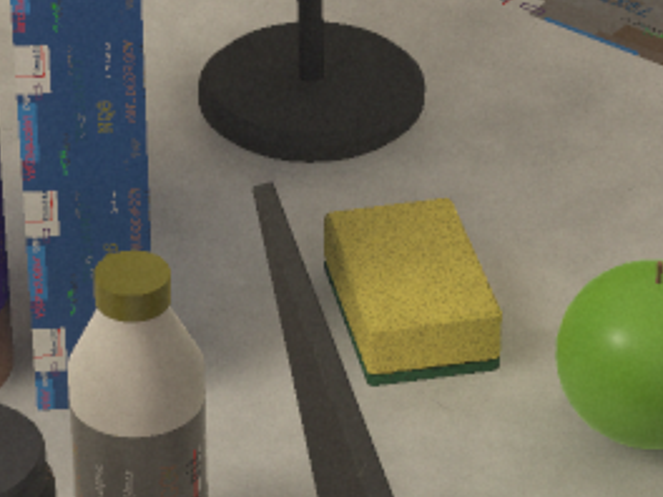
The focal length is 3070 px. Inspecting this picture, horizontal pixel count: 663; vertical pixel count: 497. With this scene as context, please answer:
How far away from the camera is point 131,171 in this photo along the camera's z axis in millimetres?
1291

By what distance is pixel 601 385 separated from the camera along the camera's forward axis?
130.4 cm

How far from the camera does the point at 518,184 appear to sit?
150.8 centimetres

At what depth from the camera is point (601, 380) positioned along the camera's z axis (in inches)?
51.31
